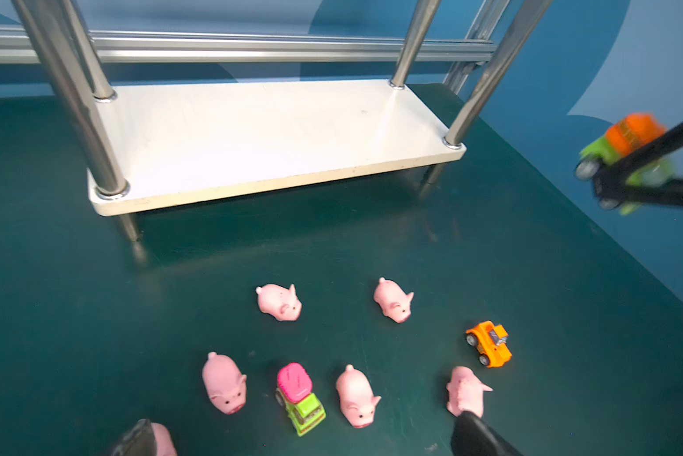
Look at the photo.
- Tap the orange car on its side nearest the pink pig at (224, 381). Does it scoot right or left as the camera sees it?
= right
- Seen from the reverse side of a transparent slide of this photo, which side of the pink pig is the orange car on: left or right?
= left
